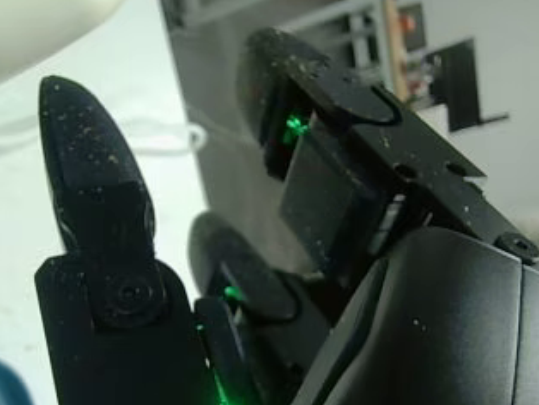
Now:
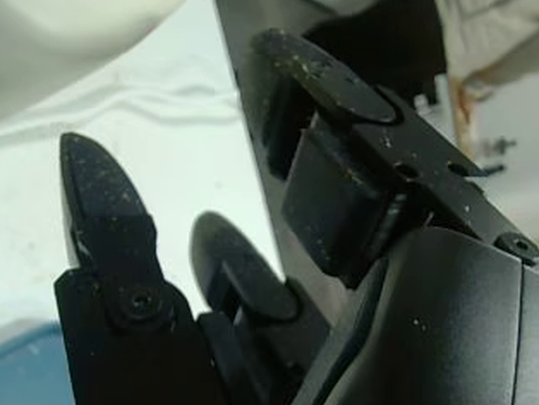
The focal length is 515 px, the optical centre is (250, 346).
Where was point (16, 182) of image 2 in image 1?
out of view
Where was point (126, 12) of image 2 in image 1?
[22, 27]
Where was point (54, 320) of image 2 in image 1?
out of view
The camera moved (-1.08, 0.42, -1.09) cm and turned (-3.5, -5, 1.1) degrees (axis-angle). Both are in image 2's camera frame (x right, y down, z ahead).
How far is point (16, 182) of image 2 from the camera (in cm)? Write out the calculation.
Same point in image 1: out of view, so can't triangulate
Depth by eye ≈ 27.4 cm
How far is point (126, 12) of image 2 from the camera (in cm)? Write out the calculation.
Same point in image 1: (22, 27)
Lens distortion: small
Without the rotation = (22, 27) rotated by (3.5, 5, -1.1) degrees = (60, -2)
Disparity in x = 60 - 126 = -66 px
Pixels from centre = 60 - 250 = -190 px
Depth = (focal length × move right - pixels from centre × move ahead) / disparity = (515 × (-1.08) - (-190) × (-1.09)) / (-66) = (-556.2 - 207.1) / (-66) = -763.3 / (-66) = 11.6 cm
